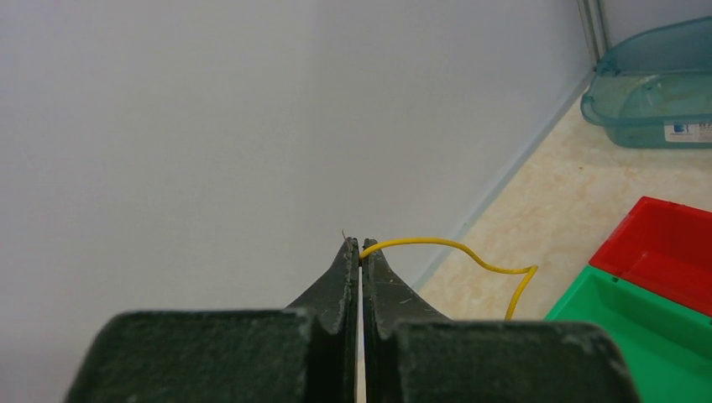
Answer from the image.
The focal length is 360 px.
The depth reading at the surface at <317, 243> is 0.568 meters.
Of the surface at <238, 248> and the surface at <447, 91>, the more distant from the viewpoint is the surface at <447, 91>.
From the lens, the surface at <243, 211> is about 0.493 meters away.
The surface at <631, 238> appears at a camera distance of 0.459 meters.
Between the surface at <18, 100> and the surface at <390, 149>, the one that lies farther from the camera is the surface at <390, 149>.
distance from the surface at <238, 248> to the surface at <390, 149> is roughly 0.277 meters
